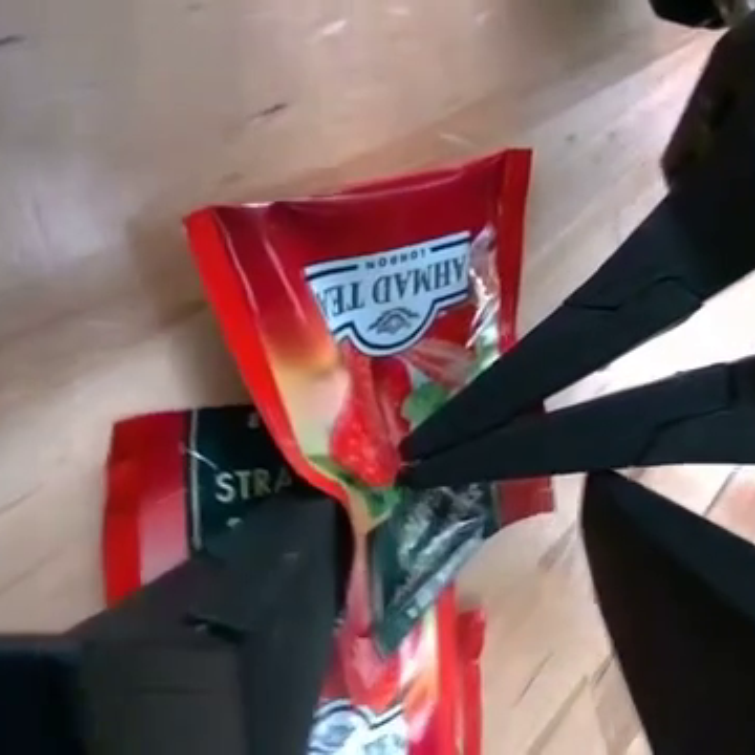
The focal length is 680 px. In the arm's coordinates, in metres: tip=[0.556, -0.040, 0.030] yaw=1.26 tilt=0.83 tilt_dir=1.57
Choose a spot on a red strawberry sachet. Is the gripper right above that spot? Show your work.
Red strawberry sachet: pixel (359, 275)
Where the gripper would land: (419, 487)
Gap right in the image ≈ -0.014 m
Gap up in the image ≈ 0.036 m
Image right, in the arm's axes = (cos(yaw), sin(yaw)) = (cos(1.26), sin(1.26)) = (0.306, 0.952)
Image up, in the arm's axes = (-sin(yaw), cos(yaw)) = (-0.952, 0.306)
Move = gap right * image right + gap up * image up = -0.014 * (0.306, 0.952) + 0.036 * (-0.952, 0.306) = (-0.039, -0.002) m
Target = tip + move = (0.556, -0.040) + (-0.039, -0.002) = (0.517, -0.042) m
Distance to move = sqrt((-0.039)^2 + (-0.002)^2) = 0.039 m
Lined up (within 0.02 m)? 0.039 >= 0.02, so no
